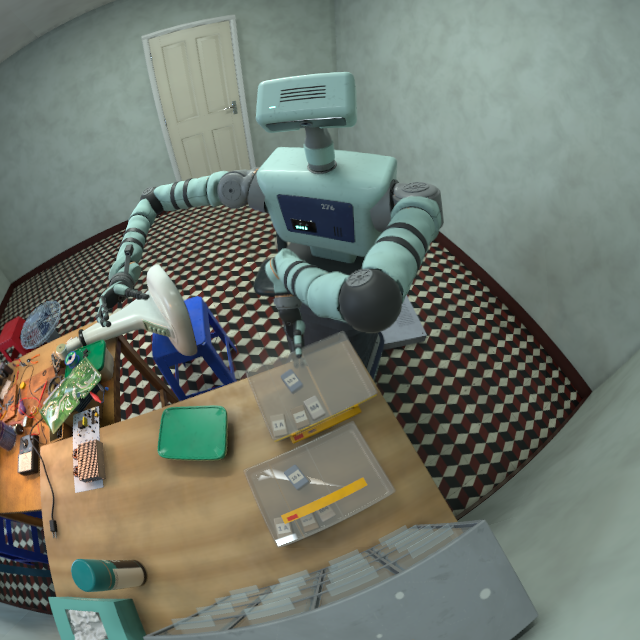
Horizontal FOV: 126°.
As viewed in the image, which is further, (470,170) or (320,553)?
(470,170)

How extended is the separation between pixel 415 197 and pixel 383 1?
2.595 m

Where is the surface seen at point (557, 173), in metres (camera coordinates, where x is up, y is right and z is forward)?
(0.789, 1.279, 1.053)

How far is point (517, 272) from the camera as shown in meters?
1.608

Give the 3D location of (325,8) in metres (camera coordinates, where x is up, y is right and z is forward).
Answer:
(3.321, 0.059, 1.813)

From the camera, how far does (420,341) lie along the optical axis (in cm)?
162.7

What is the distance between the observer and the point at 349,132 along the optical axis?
2.856 m

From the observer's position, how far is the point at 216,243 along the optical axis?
239.8cm

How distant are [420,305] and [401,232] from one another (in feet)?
4.861

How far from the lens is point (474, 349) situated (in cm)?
158.7

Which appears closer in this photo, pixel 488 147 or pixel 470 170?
pixel 488 147

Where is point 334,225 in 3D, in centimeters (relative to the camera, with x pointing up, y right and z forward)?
(22.6, 3.5, 67.0)

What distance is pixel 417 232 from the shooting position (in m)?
0.450

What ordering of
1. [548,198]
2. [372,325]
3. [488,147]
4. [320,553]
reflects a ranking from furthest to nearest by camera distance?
[488,147] → [548,198] → [320,553] → [372,325]

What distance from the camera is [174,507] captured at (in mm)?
478

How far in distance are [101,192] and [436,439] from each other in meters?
3.767

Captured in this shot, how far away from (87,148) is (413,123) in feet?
10.446

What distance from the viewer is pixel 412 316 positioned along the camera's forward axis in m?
1.682

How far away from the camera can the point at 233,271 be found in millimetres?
2129

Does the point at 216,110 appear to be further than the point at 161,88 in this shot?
Yes

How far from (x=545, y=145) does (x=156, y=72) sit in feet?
10.388

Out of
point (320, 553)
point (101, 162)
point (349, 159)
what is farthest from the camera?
point (101, 162)

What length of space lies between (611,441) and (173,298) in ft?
4.440
